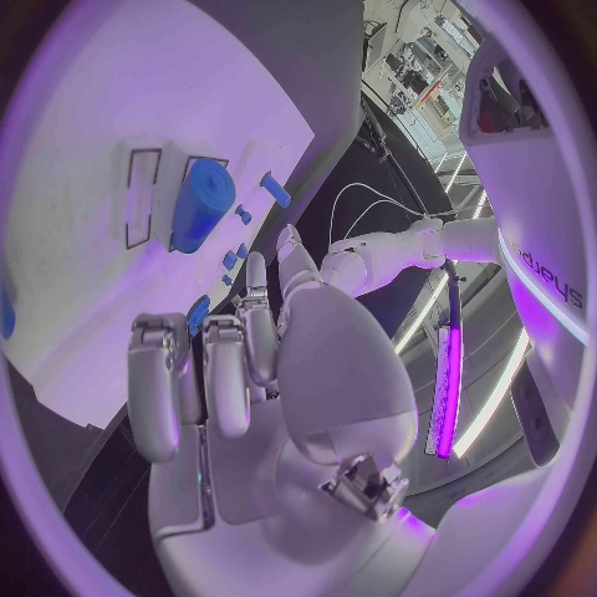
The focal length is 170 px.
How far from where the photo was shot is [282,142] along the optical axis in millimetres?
185

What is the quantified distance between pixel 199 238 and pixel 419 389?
3.710m

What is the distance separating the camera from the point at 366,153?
552 millimetres

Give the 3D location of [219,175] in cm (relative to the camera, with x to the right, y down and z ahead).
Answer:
(-5.2, -6.9, 10.1)

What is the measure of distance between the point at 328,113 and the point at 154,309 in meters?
0.359

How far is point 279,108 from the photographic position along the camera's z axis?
13.3 cm

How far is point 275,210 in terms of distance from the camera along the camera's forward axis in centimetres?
36.8

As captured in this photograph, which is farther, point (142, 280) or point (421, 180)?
point (421, 180)

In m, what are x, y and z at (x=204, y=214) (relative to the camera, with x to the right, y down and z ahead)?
(-0.058, -0.044, 0.098)

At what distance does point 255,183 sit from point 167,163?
5.38 inches

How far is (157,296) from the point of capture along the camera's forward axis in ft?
0.522

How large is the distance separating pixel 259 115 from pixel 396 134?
1.418 meters

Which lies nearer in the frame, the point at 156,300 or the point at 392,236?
the point at 156,300

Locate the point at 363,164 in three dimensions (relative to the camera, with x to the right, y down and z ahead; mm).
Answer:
(289, -433, 571)

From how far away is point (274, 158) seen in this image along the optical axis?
0.196 m

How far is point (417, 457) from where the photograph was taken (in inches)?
71.16

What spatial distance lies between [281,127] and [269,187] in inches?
2.51

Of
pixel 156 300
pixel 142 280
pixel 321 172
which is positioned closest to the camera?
pixel 142 280

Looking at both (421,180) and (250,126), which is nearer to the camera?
(250,126)

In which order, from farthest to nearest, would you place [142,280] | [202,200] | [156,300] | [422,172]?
1. [422,172]
2. [156,300]
3. [142,280]
4. [202,200]

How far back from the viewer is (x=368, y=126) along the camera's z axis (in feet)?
1.628

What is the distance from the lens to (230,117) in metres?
0.097

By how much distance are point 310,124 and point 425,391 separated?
11.794 feet
